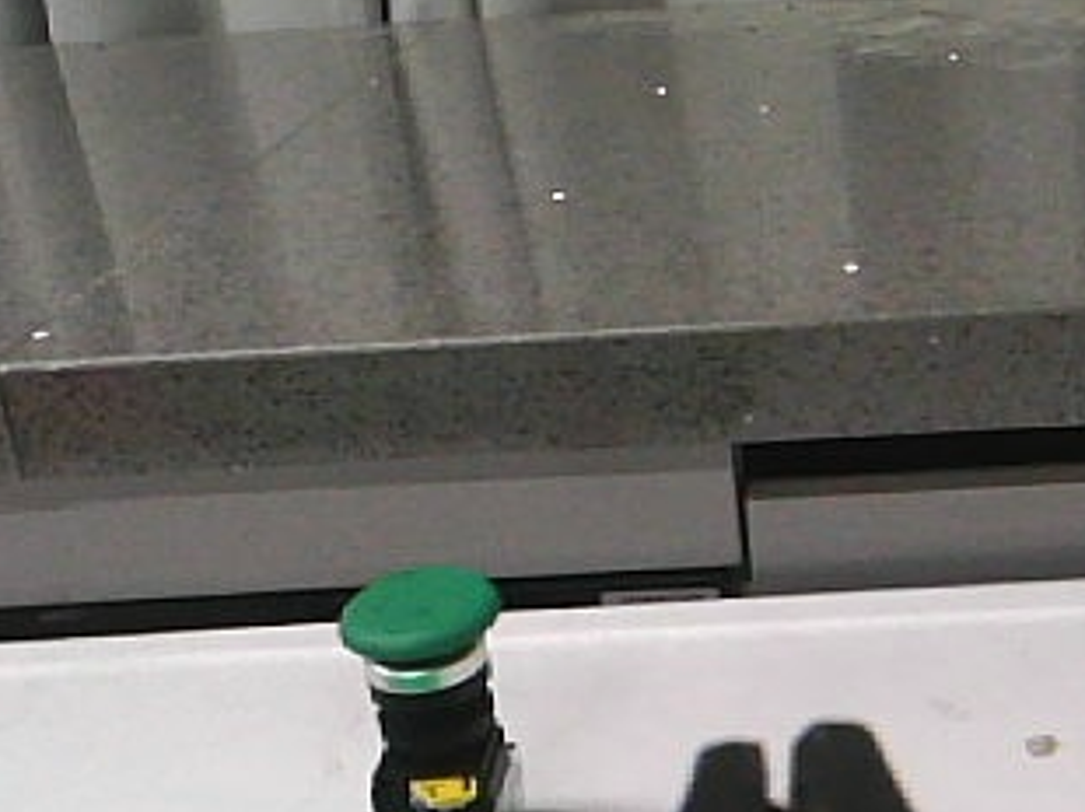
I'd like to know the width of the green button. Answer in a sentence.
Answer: For the green button, the width is 1.5 inches.
